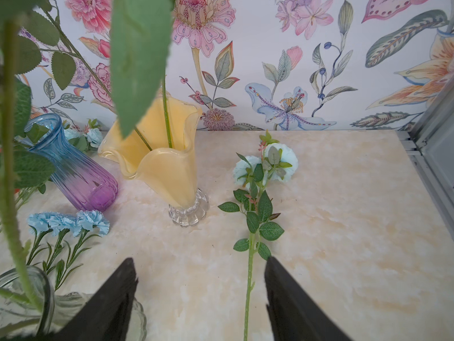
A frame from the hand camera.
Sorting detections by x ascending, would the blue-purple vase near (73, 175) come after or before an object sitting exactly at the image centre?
Before.
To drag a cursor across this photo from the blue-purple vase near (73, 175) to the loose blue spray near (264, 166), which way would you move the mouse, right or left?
Right.
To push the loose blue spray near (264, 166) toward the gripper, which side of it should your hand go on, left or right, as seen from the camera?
Right.
